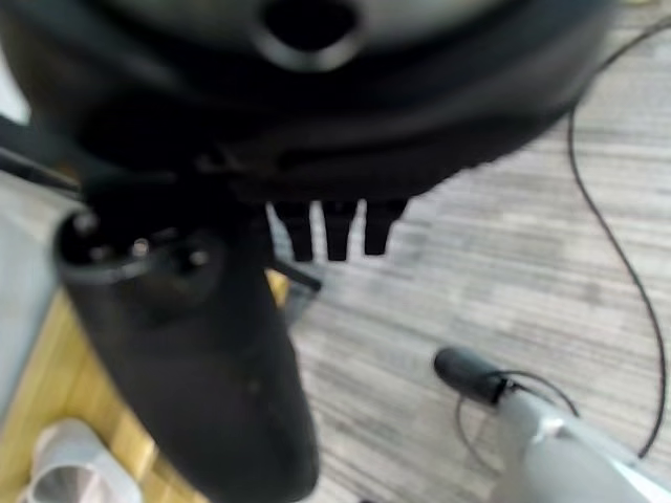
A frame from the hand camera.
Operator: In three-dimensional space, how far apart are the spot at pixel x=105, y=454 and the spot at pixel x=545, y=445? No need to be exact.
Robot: 55 cm
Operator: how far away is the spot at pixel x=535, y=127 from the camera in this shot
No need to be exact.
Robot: 5 cm
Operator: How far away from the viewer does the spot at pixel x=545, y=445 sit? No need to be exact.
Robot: 25 cm
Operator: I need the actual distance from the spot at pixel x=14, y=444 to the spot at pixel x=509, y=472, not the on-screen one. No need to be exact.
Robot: 67 cm
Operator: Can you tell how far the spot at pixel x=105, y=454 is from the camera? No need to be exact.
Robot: 45 cm
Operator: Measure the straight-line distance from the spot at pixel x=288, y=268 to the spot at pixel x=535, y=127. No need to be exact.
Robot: 54 cm
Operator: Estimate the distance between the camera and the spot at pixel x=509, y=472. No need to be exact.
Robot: 26 cm
